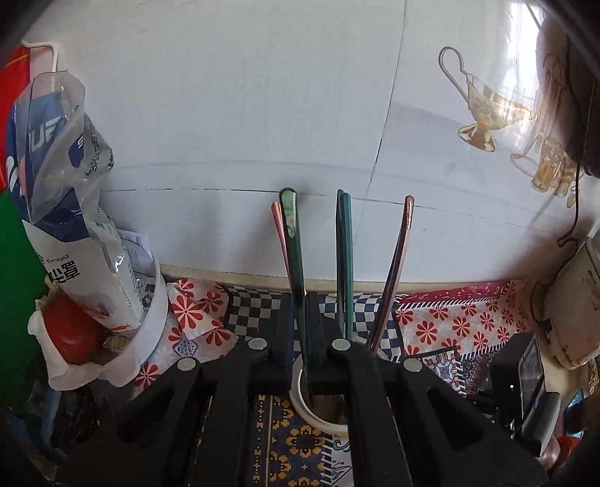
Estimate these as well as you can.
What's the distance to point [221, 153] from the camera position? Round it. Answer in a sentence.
It's 18cm away.
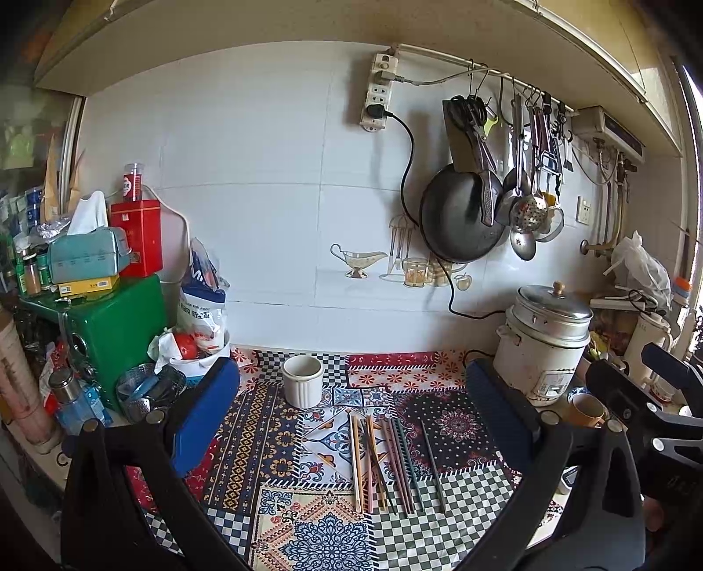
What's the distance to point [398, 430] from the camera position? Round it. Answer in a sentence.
It's 50cm away.
